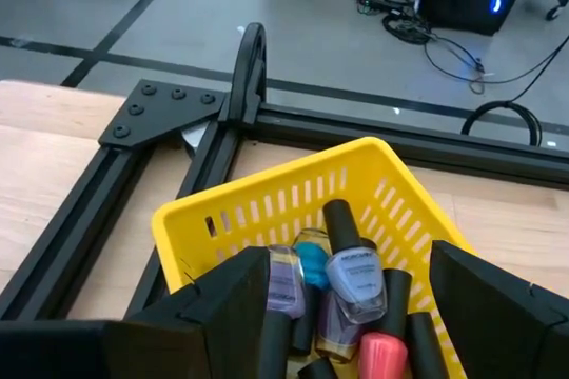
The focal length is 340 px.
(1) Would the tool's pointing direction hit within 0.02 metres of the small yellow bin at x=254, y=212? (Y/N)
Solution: N
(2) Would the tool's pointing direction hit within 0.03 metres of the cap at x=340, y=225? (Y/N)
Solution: Y
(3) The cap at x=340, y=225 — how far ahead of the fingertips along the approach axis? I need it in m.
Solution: 0.059 metres
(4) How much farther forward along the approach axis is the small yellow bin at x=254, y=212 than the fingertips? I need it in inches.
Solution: 2.1 inches
